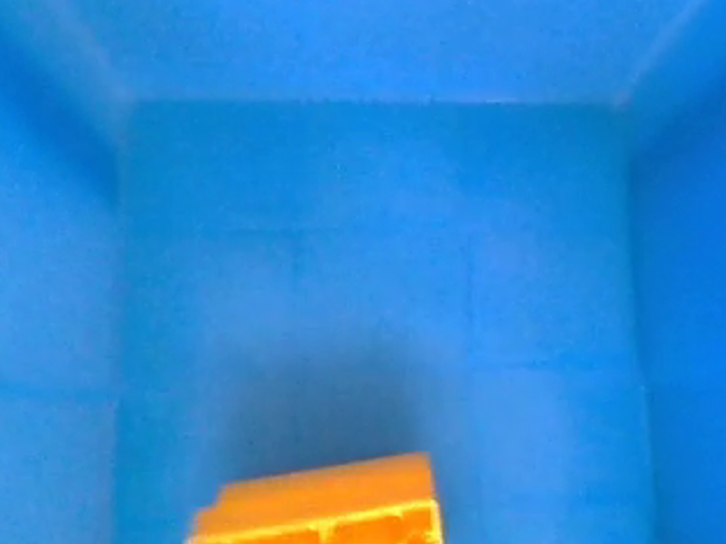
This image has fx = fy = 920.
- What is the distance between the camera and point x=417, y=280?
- 224 millimetres.
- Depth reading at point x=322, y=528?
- 185 millimetres.
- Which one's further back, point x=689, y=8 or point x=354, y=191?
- Point x=354, y=191.
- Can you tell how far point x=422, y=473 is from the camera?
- 201 millimetres.
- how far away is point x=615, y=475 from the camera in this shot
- 216 millimetres.
